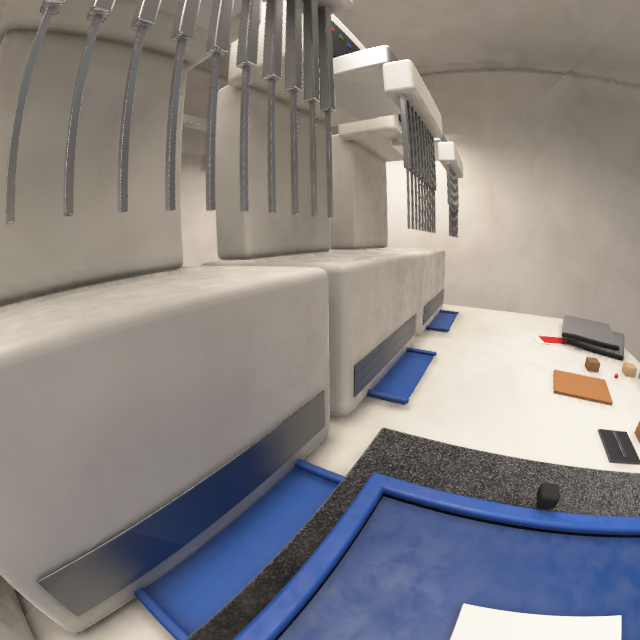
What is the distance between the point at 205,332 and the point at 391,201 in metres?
2.95

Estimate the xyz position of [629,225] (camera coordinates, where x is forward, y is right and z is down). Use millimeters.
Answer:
(1637, 2817, -860)

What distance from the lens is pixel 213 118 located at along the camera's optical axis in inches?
7.81

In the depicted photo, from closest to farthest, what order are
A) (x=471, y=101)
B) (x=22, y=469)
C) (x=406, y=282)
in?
(x=22, y=469) < (x=406, y=282) < (x=471, y=101)

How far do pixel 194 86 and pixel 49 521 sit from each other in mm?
3229

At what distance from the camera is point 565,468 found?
0.42m

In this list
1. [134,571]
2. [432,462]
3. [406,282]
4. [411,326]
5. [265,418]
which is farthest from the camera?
[411,326]

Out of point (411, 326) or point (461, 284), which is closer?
point (411, 326)

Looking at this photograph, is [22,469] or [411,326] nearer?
[22,469]

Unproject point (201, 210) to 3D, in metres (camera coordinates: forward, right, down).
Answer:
(2.542, -1.095, -1.011)

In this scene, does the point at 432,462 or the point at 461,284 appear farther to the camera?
the point at 461,284

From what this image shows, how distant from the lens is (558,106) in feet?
5.58

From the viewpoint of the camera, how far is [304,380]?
53.9 cm

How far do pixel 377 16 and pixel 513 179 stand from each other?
1833 mm

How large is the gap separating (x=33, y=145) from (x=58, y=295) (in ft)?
0.98

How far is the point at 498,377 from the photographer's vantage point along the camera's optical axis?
89.2 cm

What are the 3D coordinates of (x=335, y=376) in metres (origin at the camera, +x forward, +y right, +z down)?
(0.703, 0.036, 0.132)

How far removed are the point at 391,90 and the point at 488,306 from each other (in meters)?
2.53

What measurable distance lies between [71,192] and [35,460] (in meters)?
0.23

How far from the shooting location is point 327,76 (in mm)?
314

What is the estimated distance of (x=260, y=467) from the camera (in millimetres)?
446

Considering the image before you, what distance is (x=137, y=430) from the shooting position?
0.878ft

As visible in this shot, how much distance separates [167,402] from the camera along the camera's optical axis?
30.1cm
